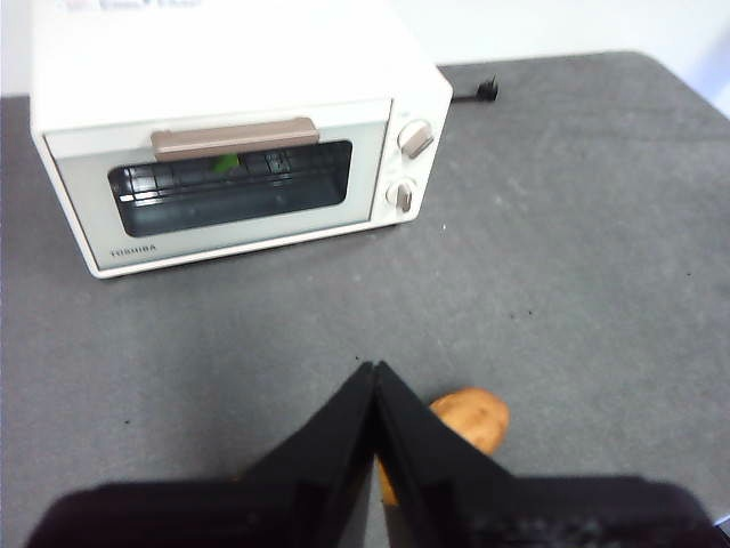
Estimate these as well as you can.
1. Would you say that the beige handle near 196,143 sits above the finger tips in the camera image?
yes
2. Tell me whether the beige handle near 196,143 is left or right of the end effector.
left
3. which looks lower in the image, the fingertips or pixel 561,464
pixel 561,464
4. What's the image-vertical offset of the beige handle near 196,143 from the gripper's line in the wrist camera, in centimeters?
2.4 up
